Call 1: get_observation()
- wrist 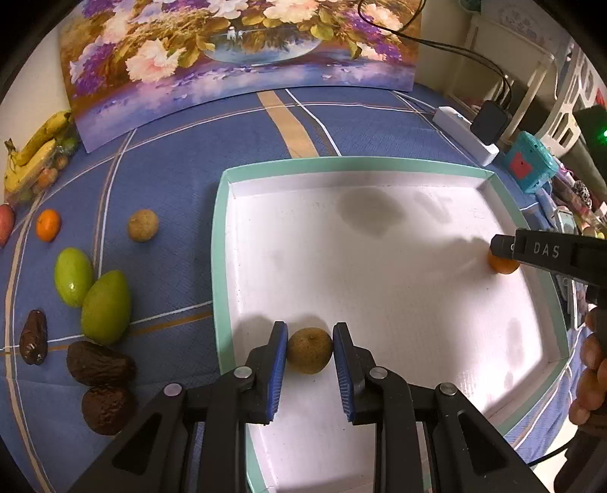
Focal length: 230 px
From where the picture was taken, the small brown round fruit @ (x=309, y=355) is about 0.107 meters away.
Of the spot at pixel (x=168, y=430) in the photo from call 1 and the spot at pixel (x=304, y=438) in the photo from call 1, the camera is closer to the spot at pixel (x=168, y=430) in the photo from call 1.
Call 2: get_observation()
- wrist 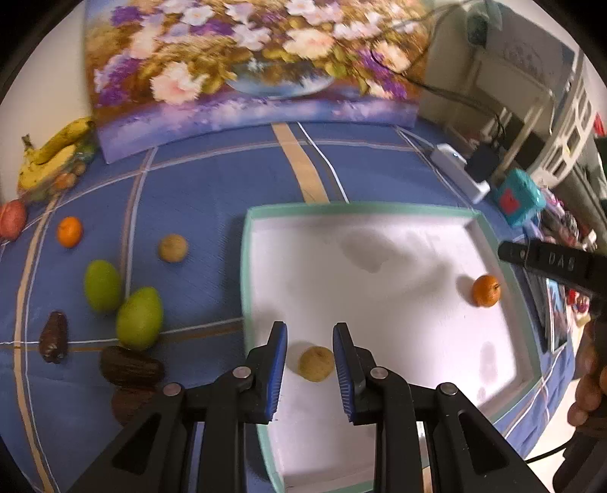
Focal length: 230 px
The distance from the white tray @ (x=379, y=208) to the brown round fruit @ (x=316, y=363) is 0.157 meters.
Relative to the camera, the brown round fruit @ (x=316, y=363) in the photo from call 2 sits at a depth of 0.147 meters.
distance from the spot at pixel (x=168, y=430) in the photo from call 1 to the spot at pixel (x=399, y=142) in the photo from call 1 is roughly 0.302 meters
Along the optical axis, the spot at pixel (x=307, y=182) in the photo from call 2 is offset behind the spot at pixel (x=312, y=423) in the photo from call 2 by 0.107 meters.
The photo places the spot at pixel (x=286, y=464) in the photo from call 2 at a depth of 0.124 meters.
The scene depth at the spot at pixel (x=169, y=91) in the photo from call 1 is 0.215 meters.
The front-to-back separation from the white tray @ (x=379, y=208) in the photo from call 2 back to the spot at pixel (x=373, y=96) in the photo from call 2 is 0.104 meters.
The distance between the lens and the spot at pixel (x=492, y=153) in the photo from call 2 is 0.233 meters.
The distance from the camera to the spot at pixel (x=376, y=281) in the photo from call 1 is 0.153 meters.
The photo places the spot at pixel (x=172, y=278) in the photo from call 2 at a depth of 0.183 meters.
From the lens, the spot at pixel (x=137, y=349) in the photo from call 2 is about 0.133 meters away.
